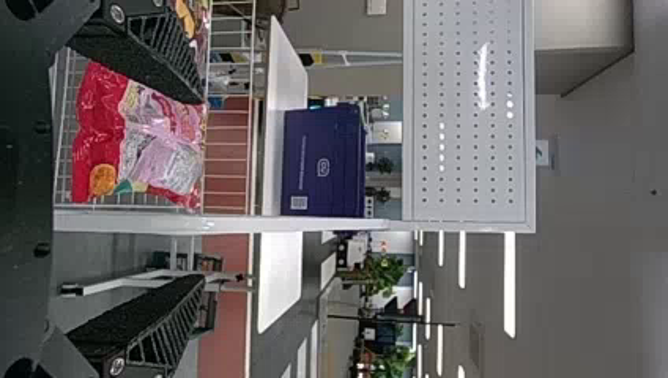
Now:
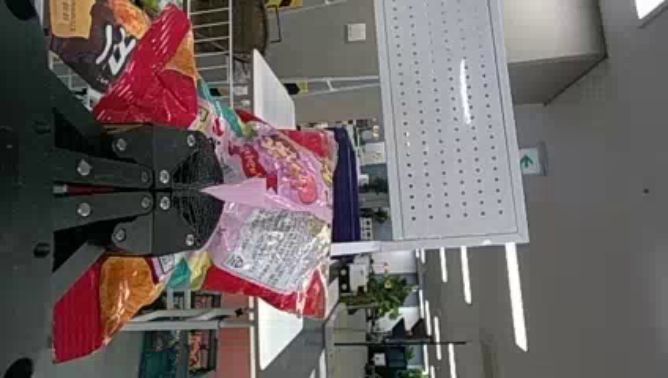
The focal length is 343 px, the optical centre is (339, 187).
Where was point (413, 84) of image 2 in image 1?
[436, 65]
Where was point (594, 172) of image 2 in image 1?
[604, 169]
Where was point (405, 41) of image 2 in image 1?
[432, 20]
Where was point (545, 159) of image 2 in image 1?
[556, 153]
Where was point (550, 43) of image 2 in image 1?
[576, 32]
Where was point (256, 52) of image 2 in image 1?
[273, 19]
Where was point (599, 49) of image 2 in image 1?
[626, 42]
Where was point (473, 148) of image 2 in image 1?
[490, 136]
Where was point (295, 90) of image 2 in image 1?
[309, 61]
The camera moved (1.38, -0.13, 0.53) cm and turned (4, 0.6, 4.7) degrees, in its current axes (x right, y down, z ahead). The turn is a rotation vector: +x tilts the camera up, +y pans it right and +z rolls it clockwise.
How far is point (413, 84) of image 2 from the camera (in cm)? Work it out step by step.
Match in image 1: (436, 65)
Lens distortion: small
Corrected for the turn = (436, 65) rotated by (-4, -0.6, -4.7) degrees = (421, 85)
Shift in x = 421 - 413 = 8 px, too small to triangulate
Depth by eye ~ 52.6 cm
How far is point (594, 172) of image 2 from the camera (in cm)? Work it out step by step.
Match in image 1: (604, 169)
Lens distortion: small
Corrected for the turn = (604, 169) rotated by (-4, -0.6, -4.7) degrees = (596, 172)
Shift in x = 596 - 594 = 2 px, too small to triangulate
Depth by eye ~ 227.0 cm
